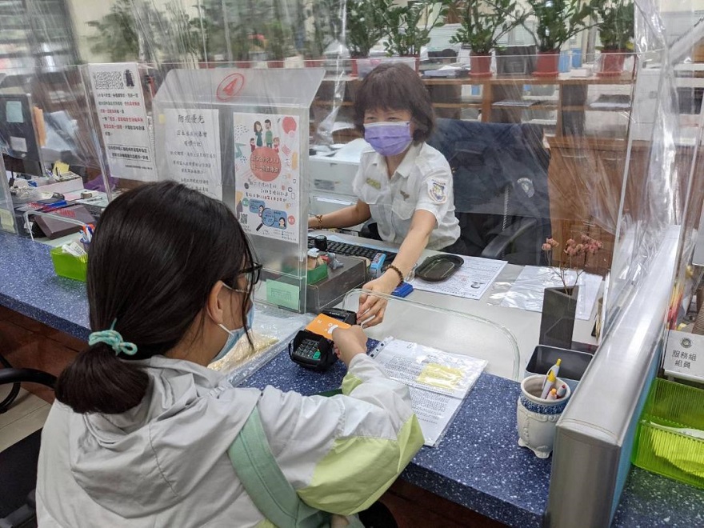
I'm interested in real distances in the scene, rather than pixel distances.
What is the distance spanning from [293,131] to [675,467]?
3.18 ft

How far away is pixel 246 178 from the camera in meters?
1.33

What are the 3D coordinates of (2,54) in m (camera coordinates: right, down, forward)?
(-1.58, -0.95, 2.36)

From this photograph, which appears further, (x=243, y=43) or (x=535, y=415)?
(x=243, y=43)

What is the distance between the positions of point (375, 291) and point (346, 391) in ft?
1.60

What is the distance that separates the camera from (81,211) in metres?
2.17

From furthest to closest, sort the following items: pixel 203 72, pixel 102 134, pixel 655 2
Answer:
pixel 102 134 > pixel 203 72 > pixel 655 2

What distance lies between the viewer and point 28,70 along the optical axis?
2344 mm

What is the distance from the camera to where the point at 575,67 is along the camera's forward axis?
1.77 meters

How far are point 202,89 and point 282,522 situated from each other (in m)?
1.12

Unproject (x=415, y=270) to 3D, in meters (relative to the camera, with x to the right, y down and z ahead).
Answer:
(0.20, 0.02, 1.64)

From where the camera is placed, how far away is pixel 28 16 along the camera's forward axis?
2242mm

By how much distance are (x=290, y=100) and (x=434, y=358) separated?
67 cm

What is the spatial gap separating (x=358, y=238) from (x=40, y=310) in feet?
3.58

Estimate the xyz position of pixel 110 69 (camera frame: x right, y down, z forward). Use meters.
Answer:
(-0.73, -0.59, 1.59)

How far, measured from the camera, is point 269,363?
114cm

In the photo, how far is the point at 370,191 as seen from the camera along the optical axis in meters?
2.21

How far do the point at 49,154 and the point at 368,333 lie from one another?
2.15 meters

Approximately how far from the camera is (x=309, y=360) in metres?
1.08

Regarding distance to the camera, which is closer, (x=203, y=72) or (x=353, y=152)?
(x=203, y=72)

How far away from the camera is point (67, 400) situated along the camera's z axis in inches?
26.8

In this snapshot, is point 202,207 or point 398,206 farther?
point 398,206

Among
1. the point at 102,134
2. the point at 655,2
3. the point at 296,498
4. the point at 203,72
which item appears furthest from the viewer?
the point at 102,134
